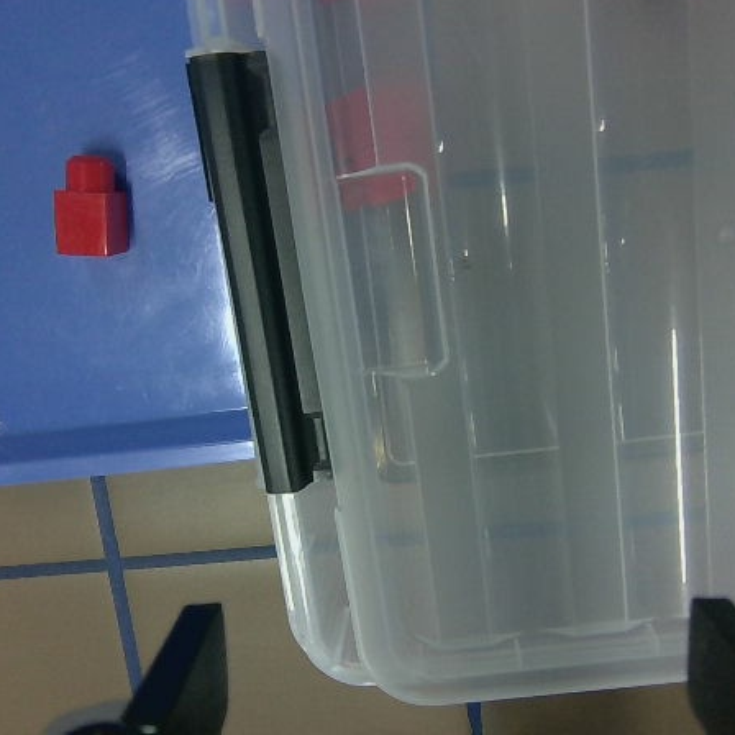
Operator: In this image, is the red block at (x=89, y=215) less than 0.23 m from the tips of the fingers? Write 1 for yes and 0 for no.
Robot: 0
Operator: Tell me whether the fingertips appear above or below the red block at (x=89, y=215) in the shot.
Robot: below
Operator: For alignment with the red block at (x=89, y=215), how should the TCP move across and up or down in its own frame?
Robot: left: 0.191 m, up: 0.100 m
